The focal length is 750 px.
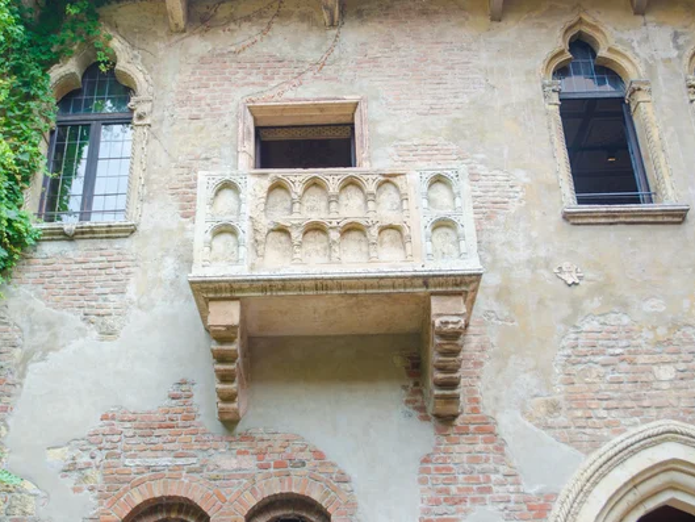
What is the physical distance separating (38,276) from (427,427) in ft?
12.6

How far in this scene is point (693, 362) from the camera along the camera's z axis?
6627 millimetres

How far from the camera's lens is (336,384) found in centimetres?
653

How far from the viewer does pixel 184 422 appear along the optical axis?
6.39 meters

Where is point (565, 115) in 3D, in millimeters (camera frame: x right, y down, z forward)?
(2723, -1822, 9437)

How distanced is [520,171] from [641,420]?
8.59 ft

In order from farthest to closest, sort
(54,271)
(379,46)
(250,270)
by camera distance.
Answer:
(379,46), (54,271), (250,270)

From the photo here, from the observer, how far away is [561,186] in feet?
24.3

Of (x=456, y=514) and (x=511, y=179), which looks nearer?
(x=456, y=514)

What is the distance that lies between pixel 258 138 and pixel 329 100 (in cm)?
90

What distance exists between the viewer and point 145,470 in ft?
20.3

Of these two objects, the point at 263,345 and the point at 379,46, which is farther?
the point at 379,46

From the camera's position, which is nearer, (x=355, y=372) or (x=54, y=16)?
(x=355, y=372)

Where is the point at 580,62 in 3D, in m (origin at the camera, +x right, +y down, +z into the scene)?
(2.58, -2.21, 8.40)

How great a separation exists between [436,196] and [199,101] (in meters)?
3.06

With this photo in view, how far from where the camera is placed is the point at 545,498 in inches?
240

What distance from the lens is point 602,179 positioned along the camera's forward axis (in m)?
11.5

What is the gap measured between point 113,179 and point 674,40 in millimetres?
6238

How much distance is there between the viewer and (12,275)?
6.98 meters

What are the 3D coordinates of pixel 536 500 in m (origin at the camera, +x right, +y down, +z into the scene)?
(1.52, 1.93, 6.08)

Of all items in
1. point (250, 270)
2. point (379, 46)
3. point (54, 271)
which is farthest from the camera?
point (379, 46)

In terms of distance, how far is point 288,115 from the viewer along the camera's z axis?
7.99 metres

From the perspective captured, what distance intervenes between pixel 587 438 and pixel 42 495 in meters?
4.52
